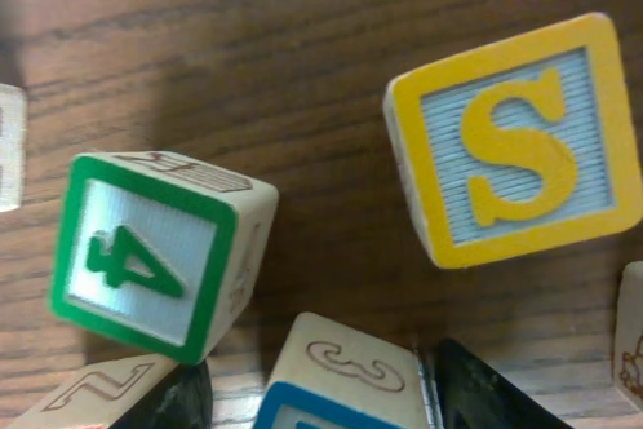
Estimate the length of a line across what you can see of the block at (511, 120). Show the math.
Actual size ~ 2.9 cm
Endpoints: (493, 45), (543, 249)
Size in pixels = sqrt((543 - 493)**2 + (249 - 45)**2) = 210 px
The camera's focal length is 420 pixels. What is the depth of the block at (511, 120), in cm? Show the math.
Depth = focal length * actual size / size in pixels = 420 * 2.9 / 210 = 5.8 cm
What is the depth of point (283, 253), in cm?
9.8
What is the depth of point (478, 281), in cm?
9.3
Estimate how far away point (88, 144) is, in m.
0.099
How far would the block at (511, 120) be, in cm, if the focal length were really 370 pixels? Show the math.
Depth = focal length * actual size / size in pixels = 370 * 2.9 / 210 = 5.1 cm
